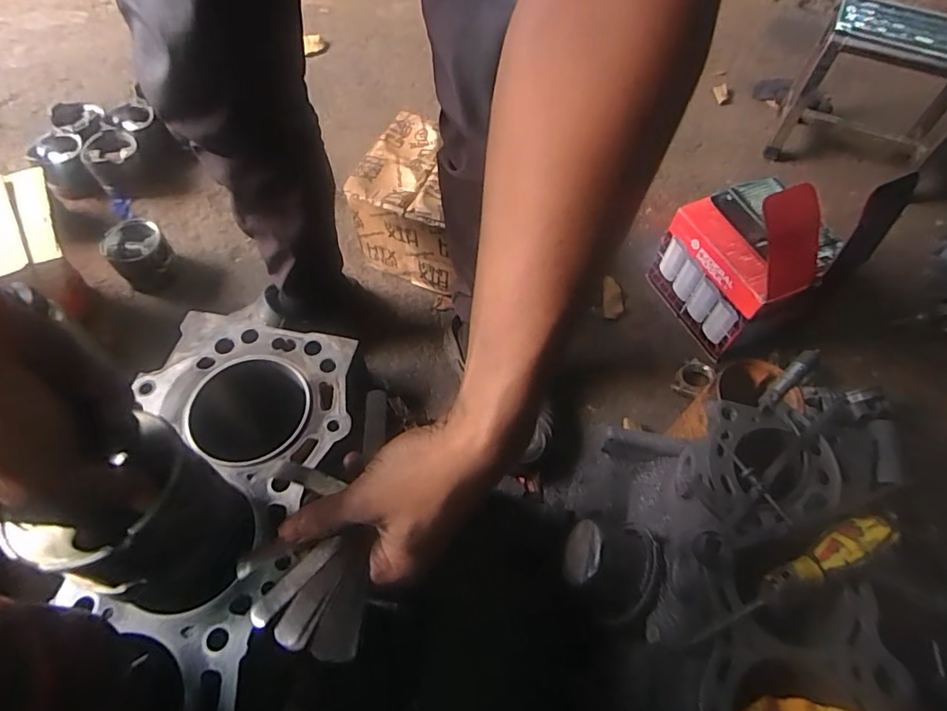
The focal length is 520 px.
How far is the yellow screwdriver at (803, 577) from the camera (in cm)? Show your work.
Edge pixels: (687, 641), (900, 534)
Actual span across the view: about 18.2 cm
Apparent span = sqrt((900 - 687)^2 + (641 - 534)^2) = 238 px
Distance from the camera = focal length * actual span / apparent span = 520 * 18.2 / 238 = 39.8 cm
